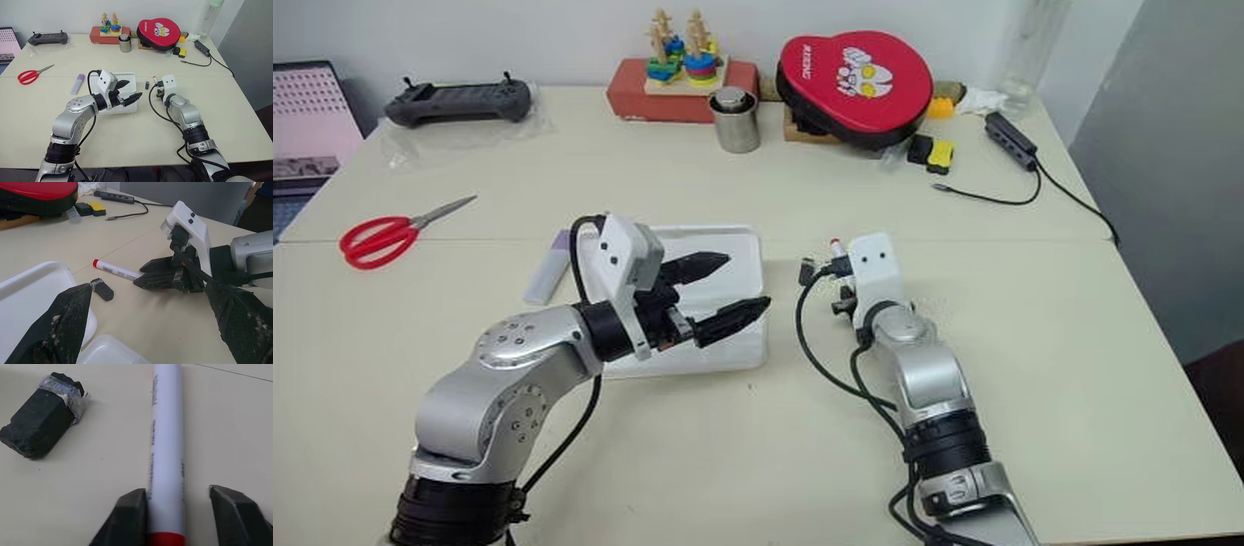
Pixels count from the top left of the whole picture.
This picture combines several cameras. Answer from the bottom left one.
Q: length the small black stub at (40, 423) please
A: 4.3 centimetres
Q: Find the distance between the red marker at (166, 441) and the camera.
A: 11.5 centimetres
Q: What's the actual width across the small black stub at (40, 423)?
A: 2.2 centimetres
